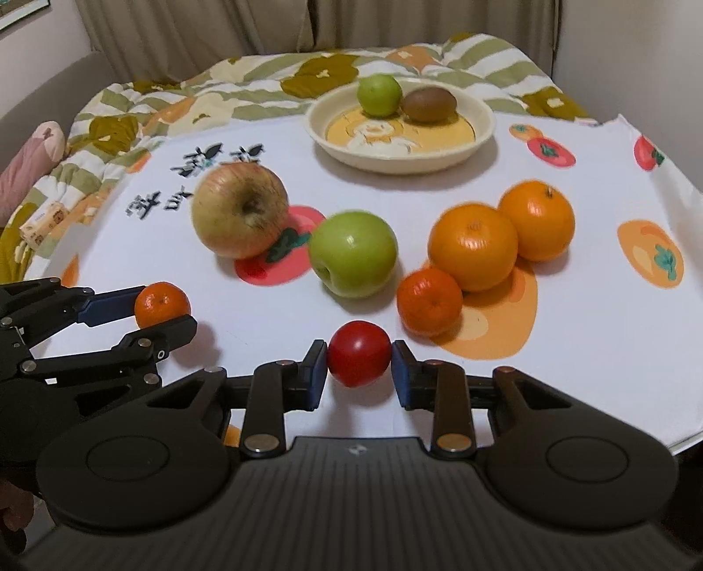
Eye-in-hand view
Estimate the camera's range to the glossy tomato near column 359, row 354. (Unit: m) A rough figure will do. Approximately 0.13 metres.
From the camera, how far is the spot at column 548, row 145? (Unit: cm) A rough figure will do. That's 31 centimetres.
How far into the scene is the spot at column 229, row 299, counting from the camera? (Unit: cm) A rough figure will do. I'd estimate 23 centimetres.
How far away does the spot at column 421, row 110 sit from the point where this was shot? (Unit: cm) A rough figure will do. 32 centimetres or so.
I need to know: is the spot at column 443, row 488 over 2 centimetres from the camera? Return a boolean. True
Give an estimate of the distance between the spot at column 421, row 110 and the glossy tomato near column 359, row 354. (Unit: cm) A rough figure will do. They're about 29 centimetres apart.
